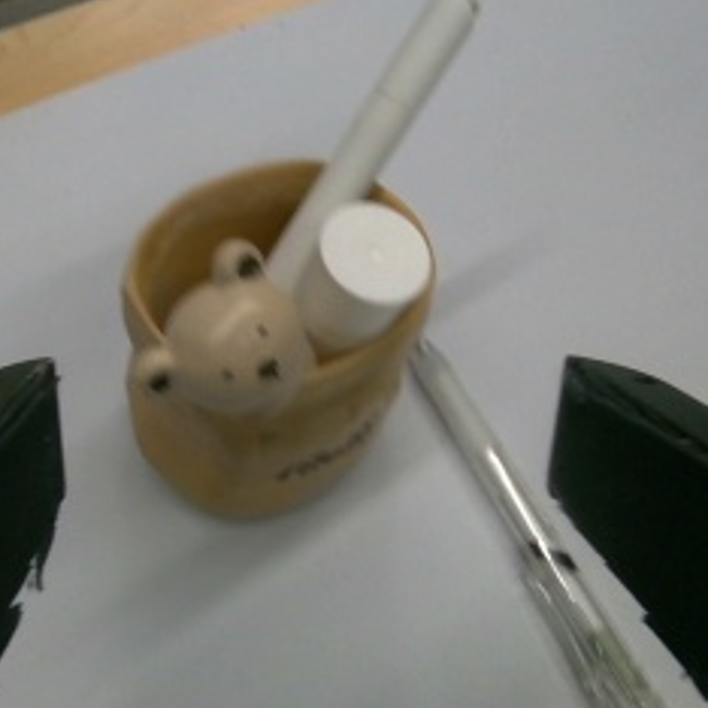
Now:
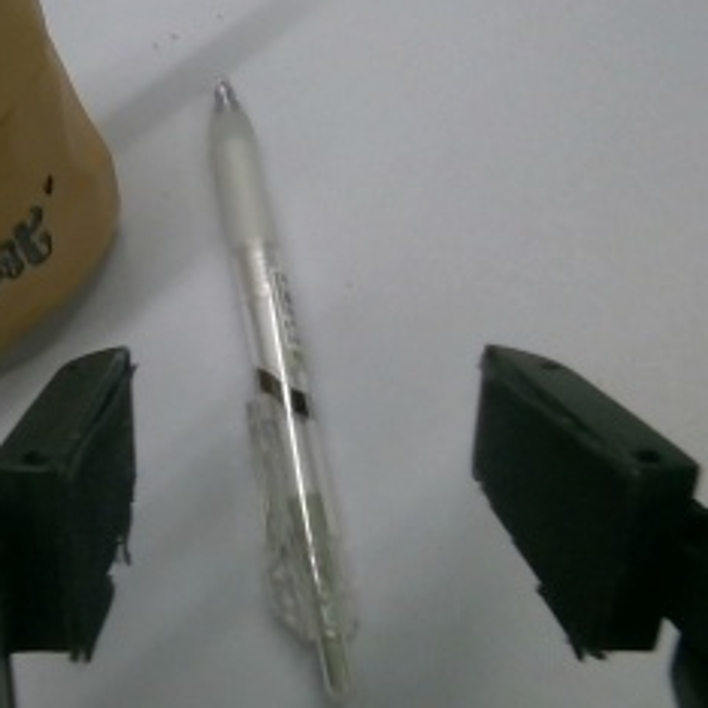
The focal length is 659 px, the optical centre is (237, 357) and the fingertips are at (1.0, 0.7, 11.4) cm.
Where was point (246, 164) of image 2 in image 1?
[458, 392]
